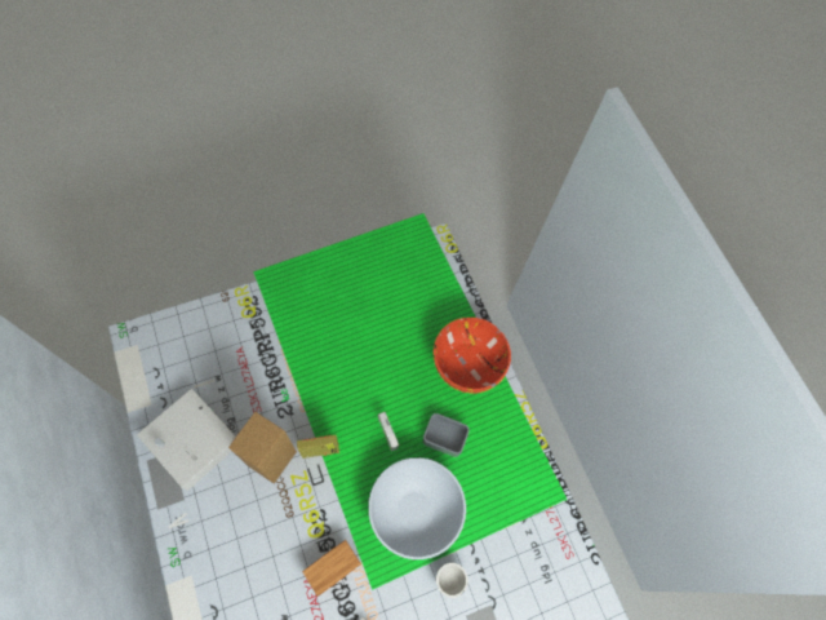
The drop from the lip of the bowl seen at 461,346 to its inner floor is 5.3 cm.
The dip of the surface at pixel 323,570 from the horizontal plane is 0 deg.
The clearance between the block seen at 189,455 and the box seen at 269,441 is 3.4 cm.
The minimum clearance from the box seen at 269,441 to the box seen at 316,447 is 0.8 cm.
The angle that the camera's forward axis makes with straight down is 23 deg.
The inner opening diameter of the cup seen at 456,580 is 4.1 cm.
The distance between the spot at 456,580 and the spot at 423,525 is 9.5 cm.
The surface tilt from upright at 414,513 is 90 deg.
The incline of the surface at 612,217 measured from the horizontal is 90 deg.
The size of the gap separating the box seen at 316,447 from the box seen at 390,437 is 7.7 cm.
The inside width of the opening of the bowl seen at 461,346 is 12.3 cm.
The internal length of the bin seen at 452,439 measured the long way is 6.2 cm.
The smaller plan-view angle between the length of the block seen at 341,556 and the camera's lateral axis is 36 deg.
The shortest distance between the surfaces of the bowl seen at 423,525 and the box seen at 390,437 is 3.4 cm.
